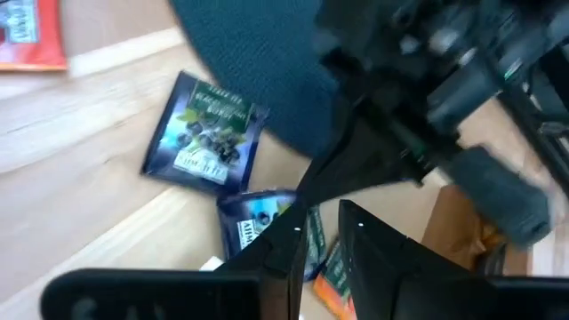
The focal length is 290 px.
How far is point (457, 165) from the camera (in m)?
0.12
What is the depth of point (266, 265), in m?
0.06
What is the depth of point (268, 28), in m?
0.25
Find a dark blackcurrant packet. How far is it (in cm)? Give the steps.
Location: (202, 150)
Edge pixels: (160, 121), (254, 156)
Size in the image = sqrt((254 - 160)^2 + (156 - 121)^2) = 100 px
Physical size ≈ 6.4 cm
Distance from the camera = focal length * physical size / size in the image = 290 * 6.4 / 100 = 18.6 cm
